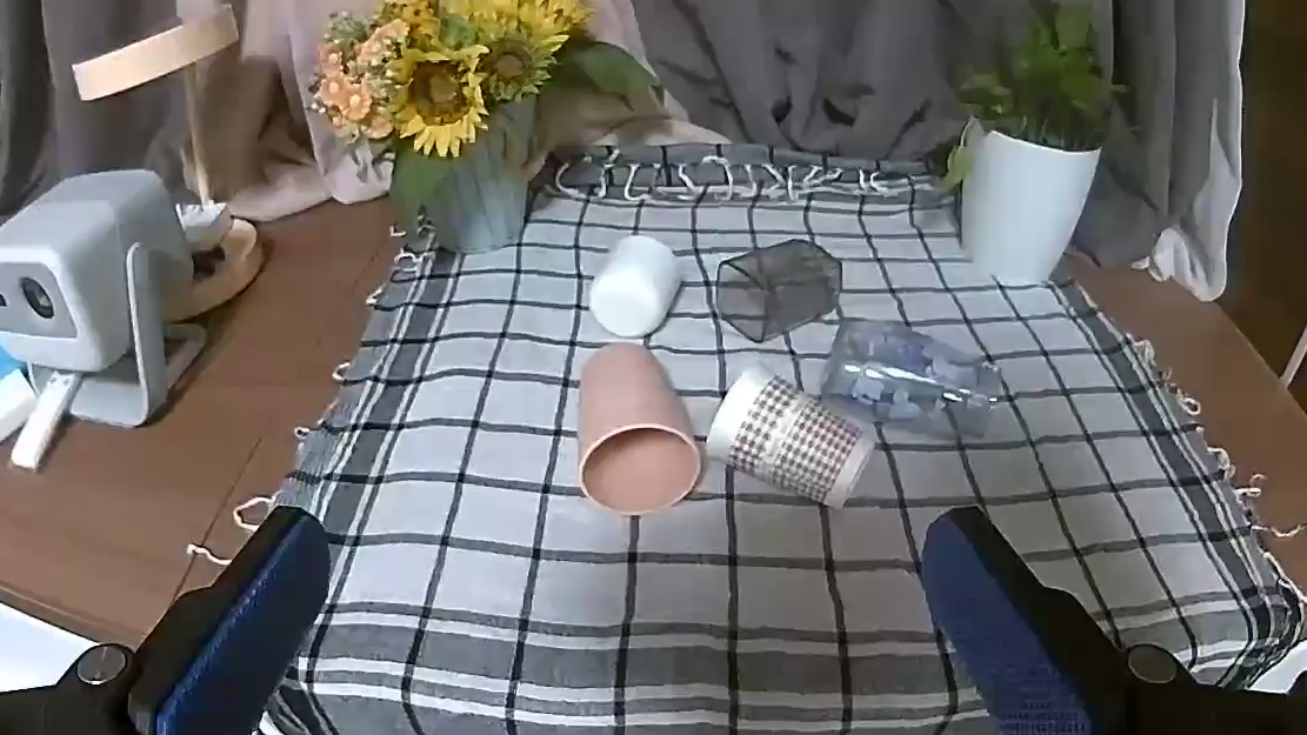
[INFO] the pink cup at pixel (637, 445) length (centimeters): 11.5
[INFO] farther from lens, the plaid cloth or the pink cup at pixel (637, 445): pink cup
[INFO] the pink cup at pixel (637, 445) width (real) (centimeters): 6.7
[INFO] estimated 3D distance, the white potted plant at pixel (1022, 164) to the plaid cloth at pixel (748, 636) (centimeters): 48.2
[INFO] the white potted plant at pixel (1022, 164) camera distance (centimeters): 58.4
